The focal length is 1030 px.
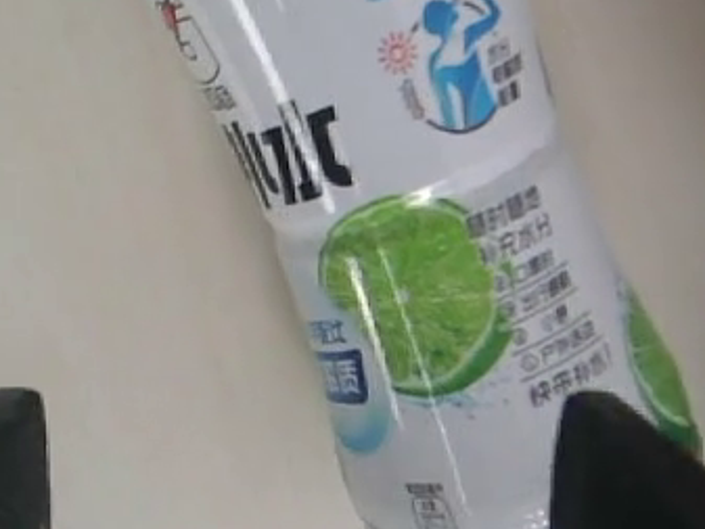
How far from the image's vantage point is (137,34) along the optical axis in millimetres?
217

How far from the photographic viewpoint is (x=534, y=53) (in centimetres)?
18.2

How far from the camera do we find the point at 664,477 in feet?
0.324

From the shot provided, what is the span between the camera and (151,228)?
22.8cm

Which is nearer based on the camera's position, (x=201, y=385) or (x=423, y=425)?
(x=423, y=425)

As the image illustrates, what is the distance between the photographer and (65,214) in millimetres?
222

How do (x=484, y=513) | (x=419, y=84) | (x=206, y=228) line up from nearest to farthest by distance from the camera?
(x=419, y=84) → (x=484, y=513) → (x=206, y=228)

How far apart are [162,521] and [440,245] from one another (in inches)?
4.35

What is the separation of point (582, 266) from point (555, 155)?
0.80 inches

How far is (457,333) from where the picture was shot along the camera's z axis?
0.589 ft

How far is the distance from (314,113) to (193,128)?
0.205 ft

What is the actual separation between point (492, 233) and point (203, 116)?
79 mm

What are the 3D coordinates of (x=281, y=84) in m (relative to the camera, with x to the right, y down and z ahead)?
(-0.012, -0.030, 0.168)

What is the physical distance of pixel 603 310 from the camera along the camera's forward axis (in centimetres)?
18.8

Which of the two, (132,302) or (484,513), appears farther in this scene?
(132,302)

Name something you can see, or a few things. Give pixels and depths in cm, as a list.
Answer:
- lime-label bottle (406, 241): 17.6 cm

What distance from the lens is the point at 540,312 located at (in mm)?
181

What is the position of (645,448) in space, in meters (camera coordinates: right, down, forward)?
(0.028, 0.018, 0.104)
